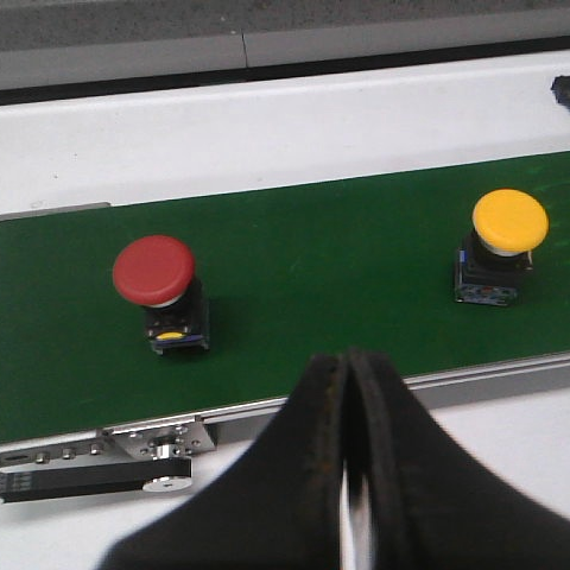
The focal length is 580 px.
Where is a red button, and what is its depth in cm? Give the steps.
Location: (154, 270)
Endpoints: (113, 270), (194, 270)
Size in the image = 194 - 113 = 81 px
Real size: about 3.9 cm
Depth = focal length * real size / size in the image = 580 * 3.9 / 81 = 27.9 cm
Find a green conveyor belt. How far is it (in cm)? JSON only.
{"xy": [325, 266], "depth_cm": 37.0}
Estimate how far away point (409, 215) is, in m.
0.389
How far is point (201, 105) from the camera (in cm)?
53.0
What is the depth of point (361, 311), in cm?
35.4
